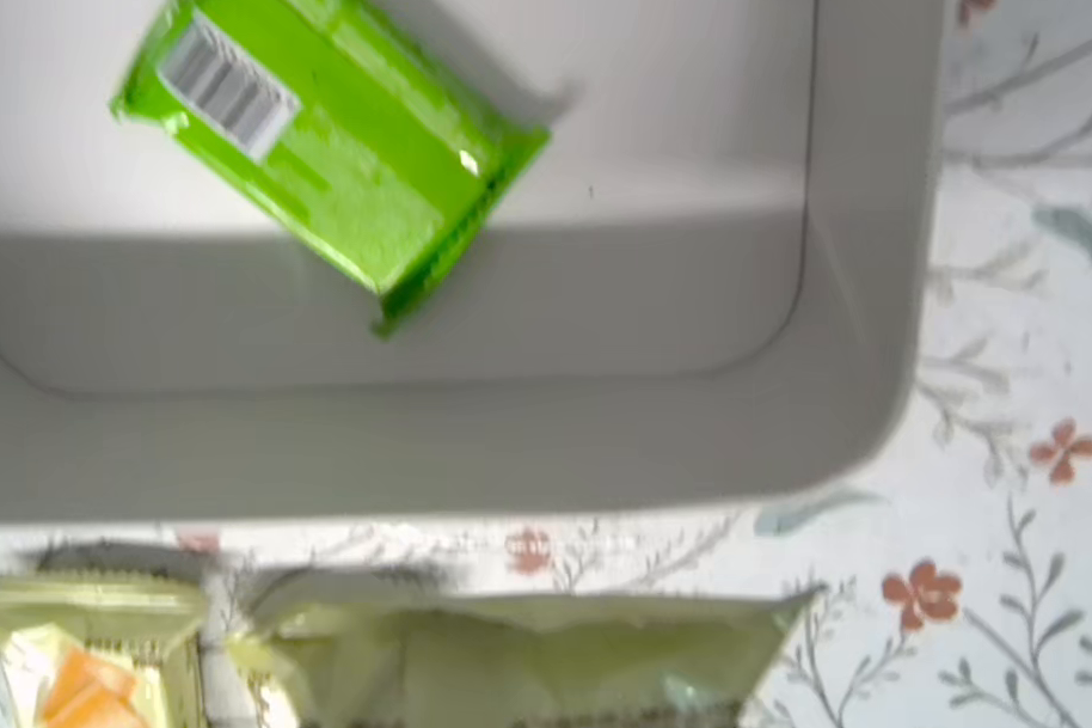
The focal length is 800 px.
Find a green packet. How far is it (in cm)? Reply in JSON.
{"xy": [278, 74], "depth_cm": 15.5}
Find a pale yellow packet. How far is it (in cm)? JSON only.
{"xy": [96, 632], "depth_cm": 18.8}
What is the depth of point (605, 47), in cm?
16.6
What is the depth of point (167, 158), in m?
0.174
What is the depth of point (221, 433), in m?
0.166
